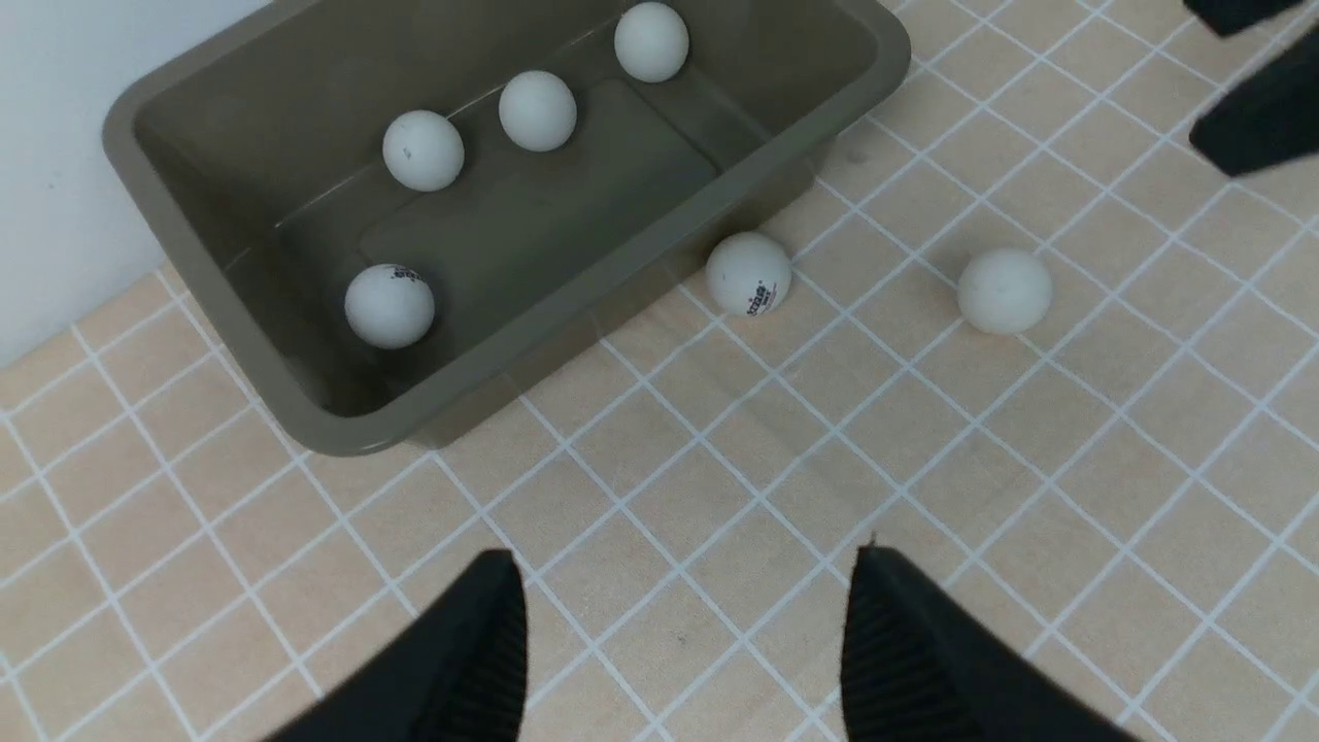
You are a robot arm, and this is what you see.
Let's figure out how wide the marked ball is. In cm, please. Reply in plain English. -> 4 cm wide.
